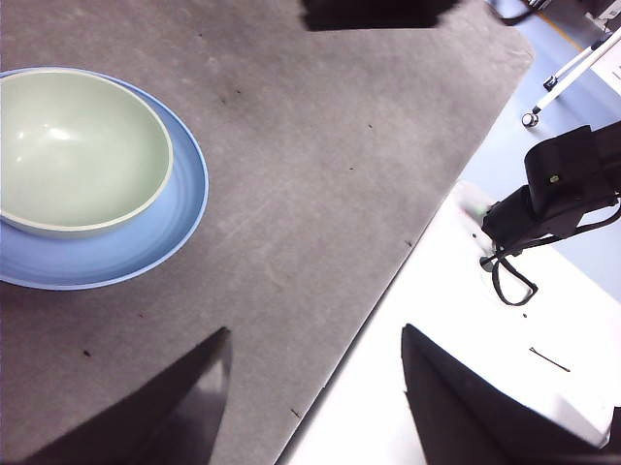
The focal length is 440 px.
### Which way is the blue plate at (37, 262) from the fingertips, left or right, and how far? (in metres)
Left 0.183 metres.

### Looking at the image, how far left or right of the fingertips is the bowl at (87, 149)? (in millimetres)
Left 177 millimetres.

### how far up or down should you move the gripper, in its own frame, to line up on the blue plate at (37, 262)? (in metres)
Down 0.047 metres.

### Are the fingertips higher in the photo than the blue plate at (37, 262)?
No.

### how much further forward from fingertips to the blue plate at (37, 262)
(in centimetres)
Roughly 15.8 centimetres.

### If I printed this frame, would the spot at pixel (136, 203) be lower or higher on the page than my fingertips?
Higher.

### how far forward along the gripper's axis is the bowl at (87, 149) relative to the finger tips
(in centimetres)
Roughly 23.6 centimetres.

